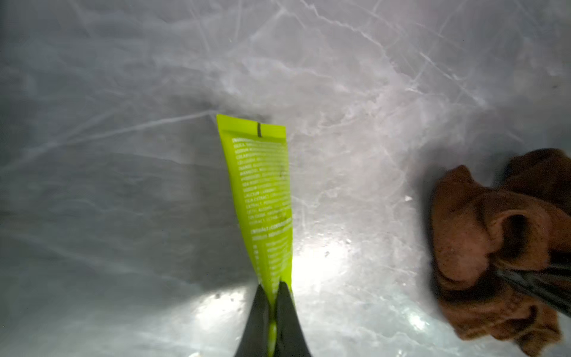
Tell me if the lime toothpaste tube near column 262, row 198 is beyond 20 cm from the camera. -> Nope.
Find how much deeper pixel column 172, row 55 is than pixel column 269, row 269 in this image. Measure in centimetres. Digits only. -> 2.6
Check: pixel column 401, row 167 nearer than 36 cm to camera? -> Yep.
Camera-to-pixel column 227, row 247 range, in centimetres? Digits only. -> 12.1
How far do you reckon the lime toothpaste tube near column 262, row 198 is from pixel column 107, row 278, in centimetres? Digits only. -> 9.5
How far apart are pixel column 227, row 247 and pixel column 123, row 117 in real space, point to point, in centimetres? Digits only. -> 8.8
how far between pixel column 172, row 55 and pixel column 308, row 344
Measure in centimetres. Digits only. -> 18.8
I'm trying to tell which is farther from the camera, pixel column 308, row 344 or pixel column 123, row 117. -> pixel column 308, row 344
